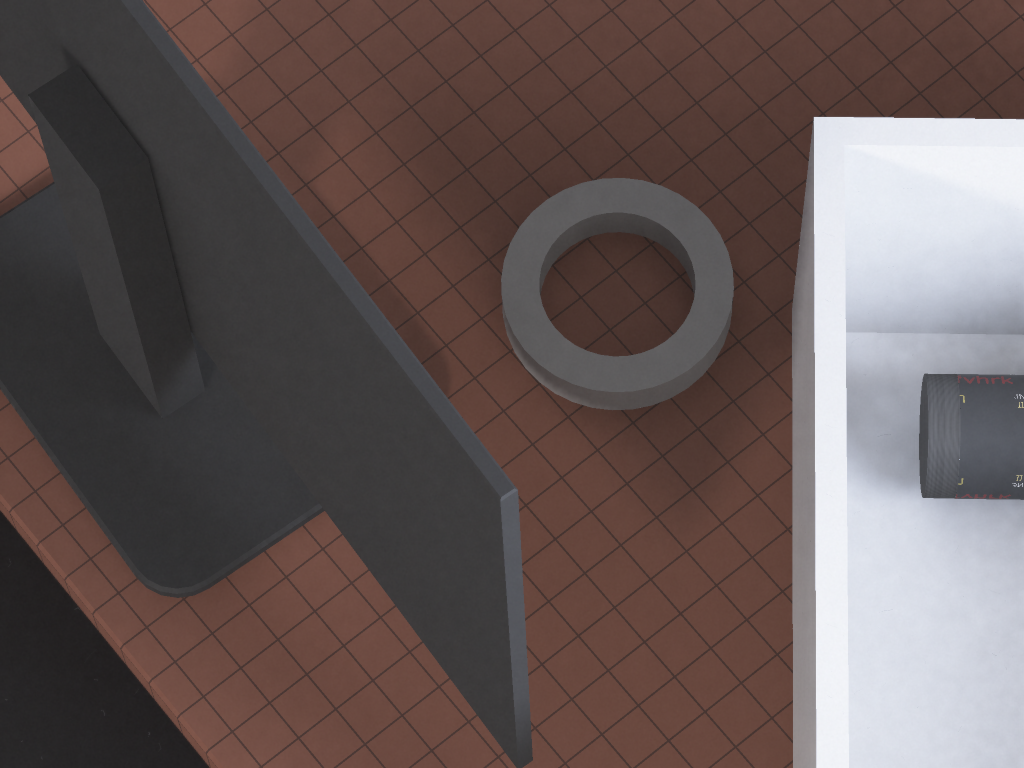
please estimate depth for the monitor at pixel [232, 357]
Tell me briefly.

Depth: 1.86 m.

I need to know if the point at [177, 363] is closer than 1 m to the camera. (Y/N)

N

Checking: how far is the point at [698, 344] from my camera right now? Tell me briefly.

Looks like 1.98 m.

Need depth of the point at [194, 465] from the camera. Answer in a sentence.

That's 1.97 m.

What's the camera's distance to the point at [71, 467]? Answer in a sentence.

It's roughly 1.97 m from the lens.

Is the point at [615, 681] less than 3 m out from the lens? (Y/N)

Y

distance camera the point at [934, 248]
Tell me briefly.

Depth: 1.90 m.

